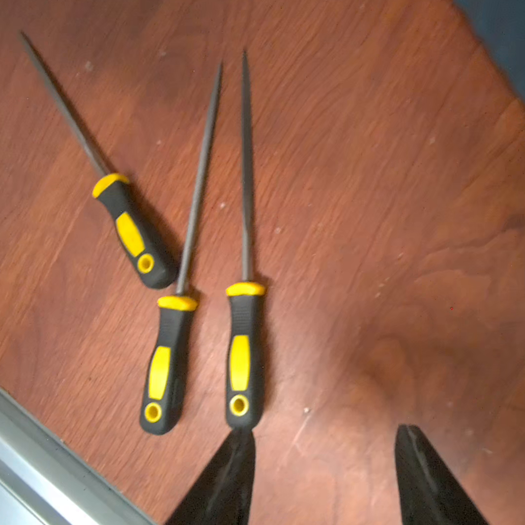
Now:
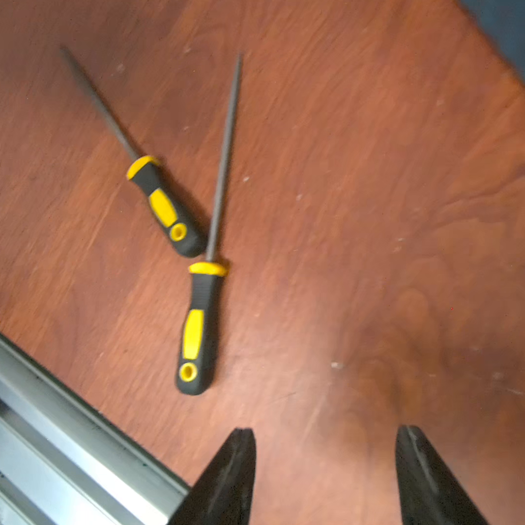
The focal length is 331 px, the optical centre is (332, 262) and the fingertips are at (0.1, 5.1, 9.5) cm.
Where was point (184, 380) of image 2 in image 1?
[149, 420]
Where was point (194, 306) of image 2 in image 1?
[161, 343]
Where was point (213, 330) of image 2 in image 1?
[182, 367]
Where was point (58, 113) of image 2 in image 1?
[18, 112]
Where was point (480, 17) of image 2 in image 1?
[495, 51]
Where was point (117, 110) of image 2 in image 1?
[84, 116]
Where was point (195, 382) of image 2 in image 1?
[160, 423]
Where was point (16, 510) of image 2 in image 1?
out of view
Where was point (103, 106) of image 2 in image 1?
[68, 110]
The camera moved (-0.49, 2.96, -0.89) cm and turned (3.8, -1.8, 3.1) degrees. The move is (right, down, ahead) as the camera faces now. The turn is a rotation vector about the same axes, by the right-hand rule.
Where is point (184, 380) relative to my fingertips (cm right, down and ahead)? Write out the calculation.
In image 1: (149, 420)
Lens distortion: small
With the camera's turn undone = (149, 420) rotated by (-3.8, 1.8, -3.1) degrees = (166, 455)
Parallax in y = 455 - 380 = 75 px
Pixels from centre = 455 - 262 = 193 px
Depth = (focal length * move down - pixels from centre * move ahead) / parallax = (331 * 2.96 - 193 * (-0.89)) / 75 = (979.76 - (-171.77)) / 75 = 1151.53 / 75 = 15.4 cm
Right of the camera ≈ -6.8 cm
Down from the camera ≈ 5.1 cm
Offset = (right, down, depth) - fingertips = (-6.8, 5.1, 15.4) - (0.1, 5.1, 9.5) = (-6.9, 0.0, 5.9) cm
Is that point where the fingertips would close? no
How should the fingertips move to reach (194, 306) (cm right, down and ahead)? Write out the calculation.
In image 1: (161, 343)
Lens distortion: small
With the camera's turn undone = (161, 343) rotated by (-3.8, 1.8, -3.1) degrees = (176, 374)
Parallax in y = 374 - 306 = 68 px
Pixels from centre = 374 - 262 = 112 px
Depth = (focal length * move down - pixels from centre * move ahead) / parallax = (331 * 2.96 - 112 * (-0.89)) / 68 = (979.76 - (-99.68)) / 68 = 1079.44 / 68 = 15.9 cm
Right of the camera = (x - centre x) * depth / focal length = (194 - 332) * 15.9 / 331 = -6.6 cm
Down from the camera = (y - centre y) * depth / focal length = (306 - 262) * 15.9 / 331 = 2.1 cm
Offset = (right, down, depth) - fingertips = (-6.6, 2.1, 15.9) - (0.1, 5.1, 9.5) = (-6.7, -3.0, 6.4) cm
Is that point where the fingertips would close? no
